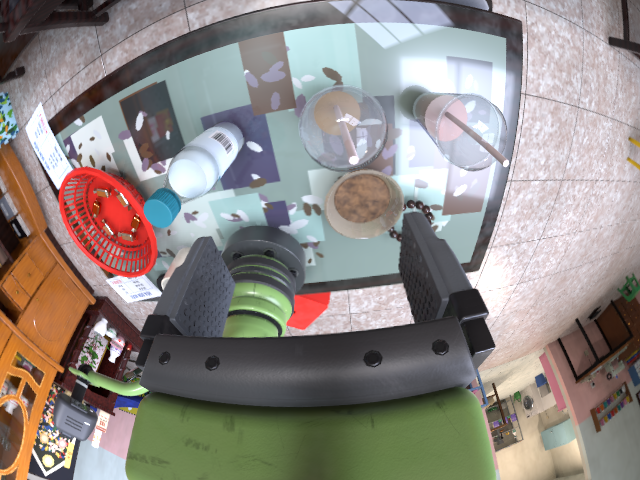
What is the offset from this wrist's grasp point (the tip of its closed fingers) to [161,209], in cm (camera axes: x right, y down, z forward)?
(-13.4, -3.4, 6.3)

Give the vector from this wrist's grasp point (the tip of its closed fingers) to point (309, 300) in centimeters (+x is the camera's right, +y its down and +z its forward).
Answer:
(-3.3, 21.7, 79.8)

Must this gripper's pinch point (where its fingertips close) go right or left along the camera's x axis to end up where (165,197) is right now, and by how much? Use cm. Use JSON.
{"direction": "left", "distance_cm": 13.1}

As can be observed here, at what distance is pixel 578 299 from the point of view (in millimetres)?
1675

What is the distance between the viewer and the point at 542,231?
42.97 inches

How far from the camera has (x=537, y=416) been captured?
12.699ft

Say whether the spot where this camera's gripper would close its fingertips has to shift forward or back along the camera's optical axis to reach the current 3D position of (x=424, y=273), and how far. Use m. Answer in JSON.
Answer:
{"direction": "back", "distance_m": 0.041}

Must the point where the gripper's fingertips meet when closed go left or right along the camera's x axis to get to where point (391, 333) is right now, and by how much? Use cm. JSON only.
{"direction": "right", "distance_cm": 2.4}

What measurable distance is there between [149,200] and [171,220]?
0.091 feet

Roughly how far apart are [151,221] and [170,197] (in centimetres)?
3.1

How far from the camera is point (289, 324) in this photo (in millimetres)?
1035

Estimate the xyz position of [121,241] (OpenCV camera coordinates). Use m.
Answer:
(-0.483, 0.004, 0.492)

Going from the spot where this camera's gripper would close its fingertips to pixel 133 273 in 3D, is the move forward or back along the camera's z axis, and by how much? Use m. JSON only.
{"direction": "forward", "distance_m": 0.342}

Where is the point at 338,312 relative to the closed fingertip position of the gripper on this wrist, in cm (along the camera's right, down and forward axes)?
(11.4, 41.8, 132.2)

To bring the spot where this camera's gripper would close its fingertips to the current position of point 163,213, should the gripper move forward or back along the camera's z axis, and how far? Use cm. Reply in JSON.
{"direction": "forward", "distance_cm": 6.6}

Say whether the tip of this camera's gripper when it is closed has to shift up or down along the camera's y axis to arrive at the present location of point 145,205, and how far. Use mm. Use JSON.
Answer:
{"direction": "up", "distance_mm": 38}

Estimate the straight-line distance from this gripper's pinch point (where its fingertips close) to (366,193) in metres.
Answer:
0.319

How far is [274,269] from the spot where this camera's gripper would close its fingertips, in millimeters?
313

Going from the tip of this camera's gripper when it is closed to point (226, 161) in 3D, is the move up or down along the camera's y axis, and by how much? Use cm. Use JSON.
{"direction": "up", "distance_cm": 10.5}

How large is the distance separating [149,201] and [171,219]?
1.04 inches
